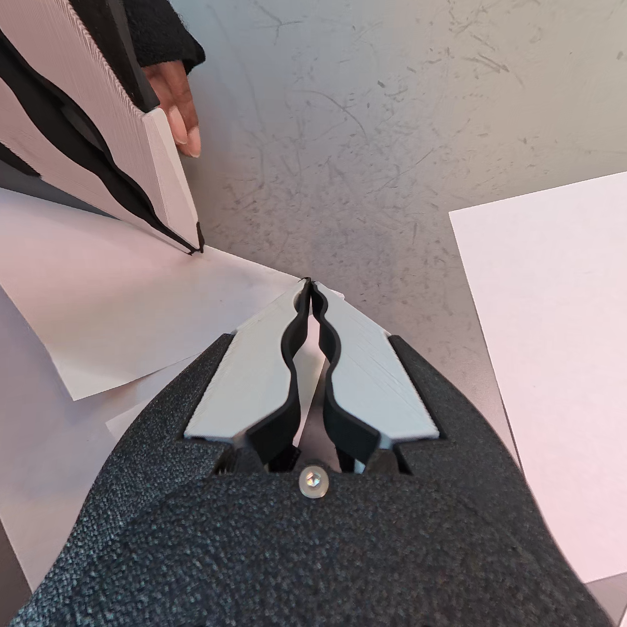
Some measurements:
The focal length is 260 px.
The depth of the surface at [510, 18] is 16.8 centimeters.
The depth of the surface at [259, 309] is 15.2 centimeters.
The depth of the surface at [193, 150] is 14.5 centimeters.
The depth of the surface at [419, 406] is 7.1 centimeters.
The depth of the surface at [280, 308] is 11.1 centimeters.
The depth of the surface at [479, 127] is 16.3 centimeters.
